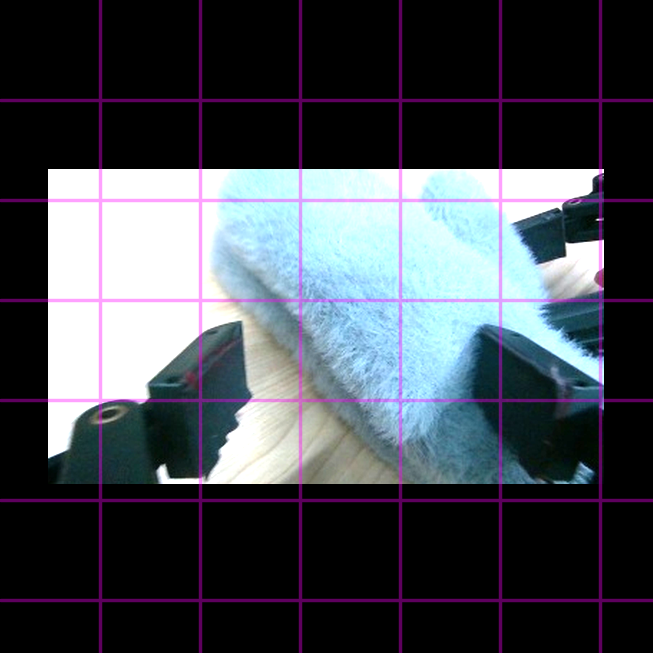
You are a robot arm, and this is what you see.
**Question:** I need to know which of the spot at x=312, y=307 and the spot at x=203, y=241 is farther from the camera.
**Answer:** spot at x=203, y=241

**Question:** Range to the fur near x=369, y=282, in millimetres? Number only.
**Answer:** 111

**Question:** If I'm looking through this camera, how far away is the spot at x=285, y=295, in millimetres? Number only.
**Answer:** 100

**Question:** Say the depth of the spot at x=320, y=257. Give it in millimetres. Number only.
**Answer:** 115

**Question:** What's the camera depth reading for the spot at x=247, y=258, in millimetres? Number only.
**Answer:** 109

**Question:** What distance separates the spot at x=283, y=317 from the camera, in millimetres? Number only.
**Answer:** 126

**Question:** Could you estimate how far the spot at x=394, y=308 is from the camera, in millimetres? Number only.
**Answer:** 108

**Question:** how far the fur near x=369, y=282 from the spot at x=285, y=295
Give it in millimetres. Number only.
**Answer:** 31

